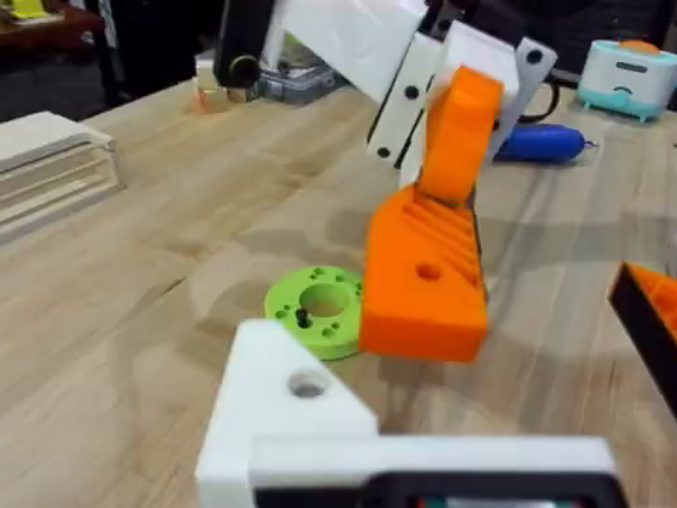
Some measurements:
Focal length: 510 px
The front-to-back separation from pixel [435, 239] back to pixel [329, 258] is 29.1 cm.
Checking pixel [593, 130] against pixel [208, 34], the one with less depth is pixel [593, 130].
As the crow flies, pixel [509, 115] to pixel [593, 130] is 55.5 cm.
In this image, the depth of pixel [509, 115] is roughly 25.9 cm.
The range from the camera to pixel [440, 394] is 34.5 cm.
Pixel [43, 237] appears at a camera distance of 47.3 cm.
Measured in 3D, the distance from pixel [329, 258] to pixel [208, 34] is 229.3 cm.
